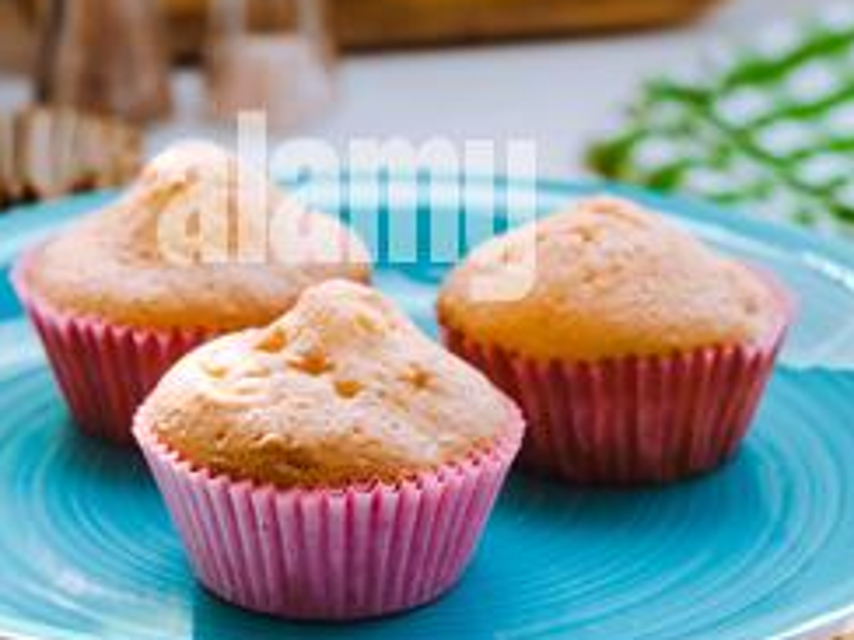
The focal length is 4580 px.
Operator: Guess how far the pink paper cupcake liner at (330, 533) is from the lens. In inches, please.
Robot: 32.4
Operator: Depth estimate for the muffin at (330, 459), please. In inches, please.
Robot: 32.6
Operator: what is distance of the surface at (222, 568) to the camera
In inches, please.
Robot: 32.5
